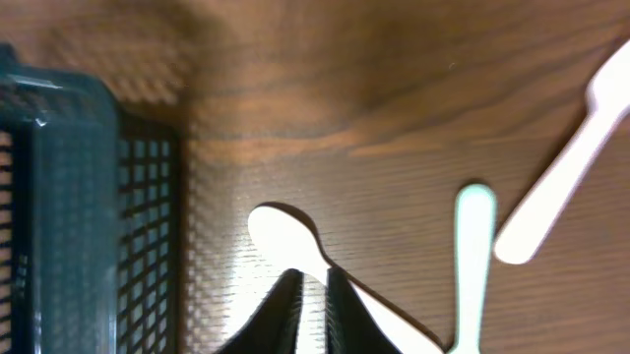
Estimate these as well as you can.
Prompt: Kindly provide the distance between point x=109, y=307 and point x=68, y=168. Answer in cm.
Response: 12.5 cm

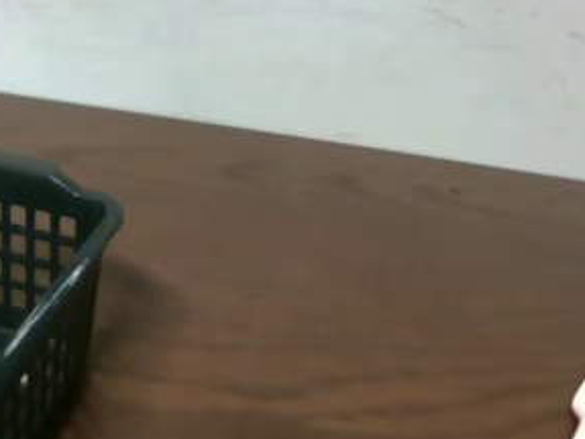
Prompt: Kindly provide the distance between point x=392, y=41 and point x=437, y=415. Answer in cm.
Response: 33.1 cm

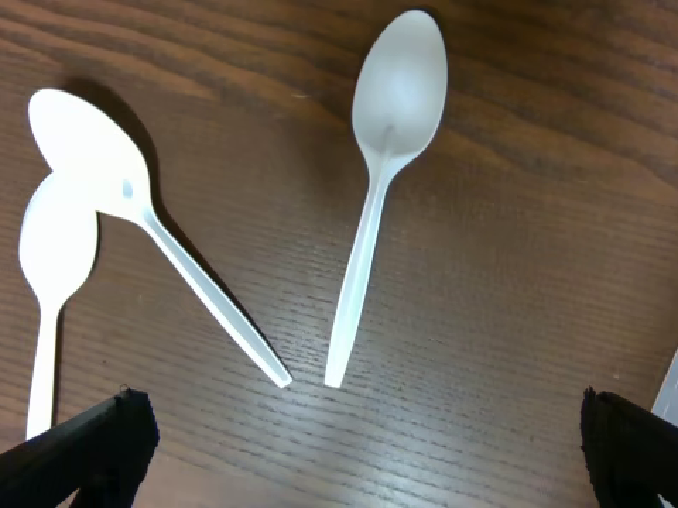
Prompt: Kindly provide the distance between point x=415, y=239 and point x=432, y=408. Answer in cm.
Response: 8.3 cm

